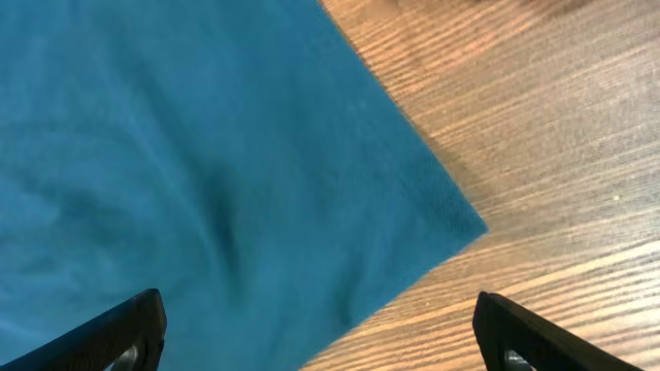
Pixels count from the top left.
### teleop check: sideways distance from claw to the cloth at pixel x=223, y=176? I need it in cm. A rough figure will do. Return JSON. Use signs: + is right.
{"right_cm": -7}

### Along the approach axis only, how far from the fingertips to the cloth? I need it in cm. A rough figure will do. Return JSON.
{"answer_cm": 13}

